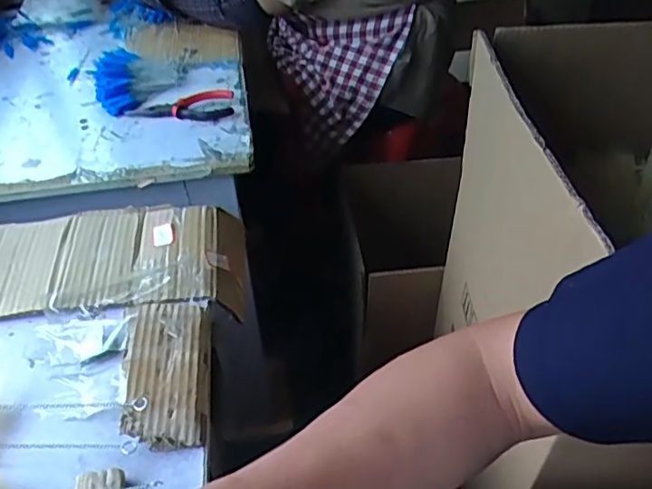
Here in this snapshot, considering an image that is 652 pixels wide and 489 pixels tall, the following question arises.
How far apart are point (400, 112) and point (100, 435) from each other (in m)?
0.922

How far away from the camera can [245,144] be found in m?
0.824

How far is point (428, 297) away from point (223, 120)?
44.2 cm

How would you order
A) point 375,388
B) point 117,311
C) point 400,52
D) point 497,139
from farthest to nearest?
point 400,52 > point 497,139 > point 117,311 > point 375,388

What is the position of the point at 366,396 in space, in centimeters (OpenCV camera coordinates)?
(2.5, 9.3, 36.4)

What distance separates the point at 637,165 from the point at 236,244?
1.765 ft

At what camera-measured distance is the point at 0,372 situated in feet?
1.887

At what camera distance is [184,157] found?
31.92 inches

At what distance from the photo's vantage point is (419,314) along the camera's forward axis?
1.023 m

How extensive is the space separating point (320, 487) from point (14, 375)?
15.07 inches

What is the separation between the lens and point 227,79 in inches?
38.21

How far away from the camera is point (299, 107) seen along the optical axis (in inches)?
45.58

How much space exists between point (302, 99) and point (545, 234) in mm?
542

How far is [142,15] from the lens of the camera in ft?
3.752

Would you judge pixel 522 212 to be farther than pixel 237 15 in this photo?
No

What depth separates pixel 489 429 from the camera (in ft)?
1.191

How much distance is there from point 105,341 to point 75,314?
0.199 feet

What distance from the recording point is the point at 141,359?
0.555m

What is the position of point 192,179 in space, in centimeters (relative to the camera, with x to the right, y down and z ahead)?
(-18.1, -8.8, 80.8)

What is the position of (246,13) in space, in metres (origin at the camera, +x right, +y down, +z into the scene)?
(-0.147, -0.429, 1.107)

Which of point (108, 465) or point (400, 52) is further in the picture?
point (400, 52)

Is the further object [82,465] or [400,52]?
[400,52]

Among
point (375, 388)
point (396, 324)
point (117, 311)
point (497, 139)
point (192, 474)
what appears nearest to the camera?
point (375, 388)
